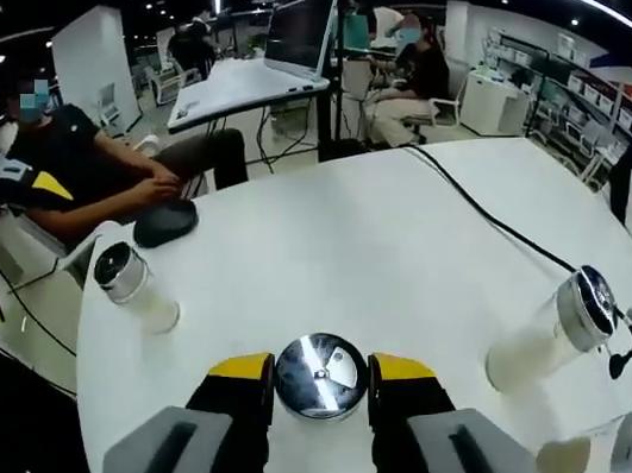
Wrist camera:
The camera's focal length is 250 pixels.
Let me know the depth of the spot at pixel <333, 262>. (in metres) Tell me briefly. The spot at pixel <333, 262> has a depth from the camera of 0.258 m.
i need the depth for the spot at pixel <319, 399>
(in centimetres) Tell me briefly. The camera is separated from the spot at pixel <319, 399> by 9.2 cm.
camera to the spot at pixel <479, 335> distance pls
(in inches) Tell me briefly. From the viewpoint of this photo, the spot at pixel <479, 335> is 7.4 in away.
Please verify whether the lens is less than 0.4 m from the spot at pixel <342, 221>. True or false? true
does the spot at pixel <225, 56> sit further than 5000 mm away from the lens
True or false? false
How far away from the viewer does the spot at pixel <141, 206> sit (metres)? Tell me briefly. The spot at pixel <141, 206> appears at a camera distance of 0.542 m.
